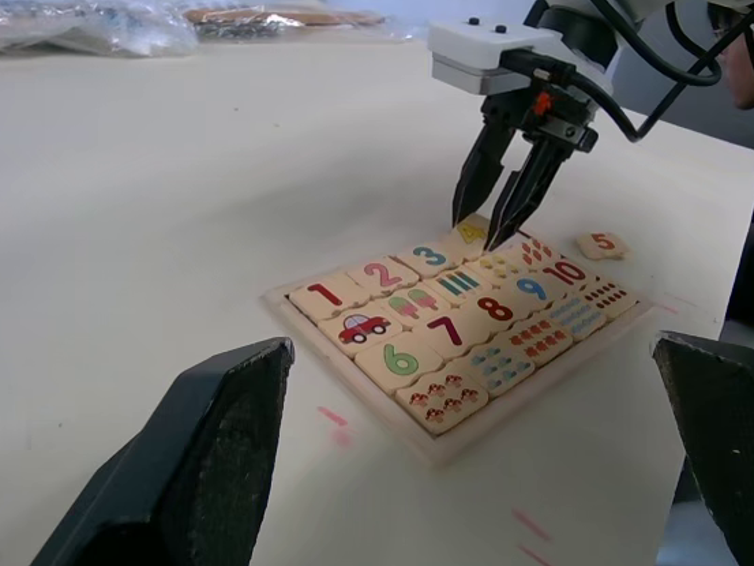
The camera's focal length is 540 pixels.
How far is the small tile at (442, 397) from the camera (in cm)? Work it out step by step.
True size ~ 2.6 cm
Edges: (428, 375), (459, 422)
Apparent size = sqrt((459 - 428)**2 + (422 - 375)**2) = 56 px
Distance from the camera = focal length * true size / apparent size = 540 * 2.6 / 56 = 25.1 cm
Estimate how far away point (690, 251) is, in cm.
41.3
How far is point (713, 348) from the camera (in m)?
0.088
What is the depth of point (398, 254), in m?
0.323
